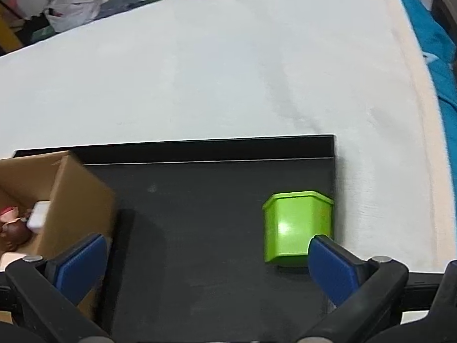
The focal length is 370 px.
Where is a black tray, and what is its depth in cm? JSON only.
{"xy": [188, 276], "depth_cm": 30.7}
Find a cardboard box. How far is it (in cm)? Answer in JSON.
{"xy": [83, 204], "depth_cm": 30.5}
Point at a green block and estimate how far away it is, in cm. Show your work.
Position in the image: (297, 217)
Edge pixels: (264, 230), (331, 227)
Size in pixels = sqrt((331 - 264)**2 + (230 - 227)**2) = 67 px
Real size ~ 5.0 cm
Depth = focal length * real size / size in pixels = 370 * 5.0 / 67 = 27.6 cm
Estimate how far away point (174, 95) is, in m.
0.435
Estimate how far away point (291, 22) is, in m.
0.433
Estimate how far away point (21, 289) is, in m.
0.073
